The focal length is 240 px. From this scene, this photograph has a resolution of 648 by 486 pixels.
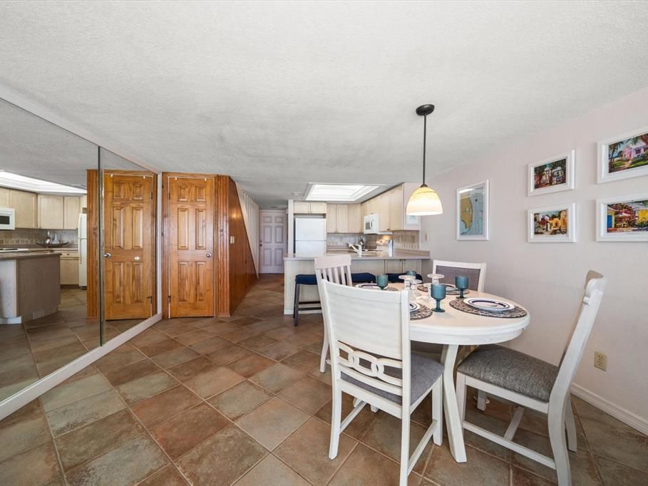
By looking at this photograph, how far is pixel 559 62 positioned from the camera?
4.34 feet

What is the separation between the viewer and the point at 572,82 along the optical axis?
149 cm

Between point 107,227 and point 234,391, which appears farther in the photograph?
point 107,227

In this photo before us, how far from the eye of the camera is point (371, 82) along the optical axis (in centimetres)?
151

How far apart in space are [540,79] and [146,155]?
12.1 ft

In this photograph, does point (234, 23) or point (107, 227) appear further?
point (107, 227)

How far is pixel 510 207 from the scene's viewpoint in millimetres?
2489

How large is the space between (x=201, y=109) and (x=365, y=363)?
217 cm

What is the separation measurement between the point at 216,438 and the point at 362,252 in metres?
3.53

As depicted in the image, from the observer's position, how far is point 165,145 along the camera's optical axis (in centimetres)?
251

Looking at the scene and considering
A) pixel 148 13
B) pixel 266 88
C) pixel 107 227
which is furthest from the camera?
pixel 107 227

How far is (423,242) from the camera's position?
4.02 meters

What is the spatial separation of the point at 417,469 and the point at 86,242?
3.54m

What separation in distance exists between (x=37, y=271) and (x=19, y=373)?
115 cm

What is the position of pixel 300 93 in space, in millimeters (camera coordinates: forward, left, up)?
(1639, 163, 1026)

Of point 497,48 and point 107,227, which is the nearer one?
point 497,48

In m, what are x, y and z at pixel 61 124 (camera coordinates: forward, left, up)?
(2.02, 2.22, 1.00)

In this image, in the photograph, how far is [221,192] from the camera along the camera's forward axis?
3.56 meters

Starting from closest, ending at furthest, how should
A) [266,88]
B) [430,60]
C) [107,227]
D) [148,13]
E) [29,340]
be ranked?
1. [148,13]
2. [430,60]
3. [266,88]
4. [29,340]
5. [107,227]

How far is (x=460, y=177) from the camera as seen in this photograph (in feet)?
10.5

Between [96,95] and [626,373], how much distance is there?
13.5 ft

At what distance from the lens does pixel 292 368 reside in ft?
7.09

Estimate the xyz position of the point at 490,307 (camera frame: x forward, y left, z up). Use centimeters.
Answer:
(147, -103, -40)
